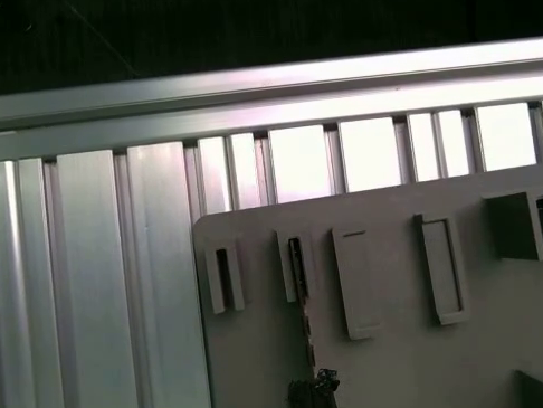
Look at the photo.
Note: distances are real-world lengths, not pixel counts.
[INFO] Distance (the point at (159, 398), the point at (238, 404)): 0.044 m.
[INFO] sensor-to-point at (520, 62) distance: 0.251 m.
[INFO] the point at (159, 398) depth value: 0.238 m.
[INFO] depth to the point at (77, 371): 0.240 m.
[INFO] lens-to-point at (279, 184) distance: 0.247 m.
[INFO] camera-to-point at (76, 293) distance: 0.242 m.
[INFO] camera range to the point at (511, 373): 0.232 m.
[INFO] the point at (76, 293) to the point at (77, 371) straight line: 0.042 m.
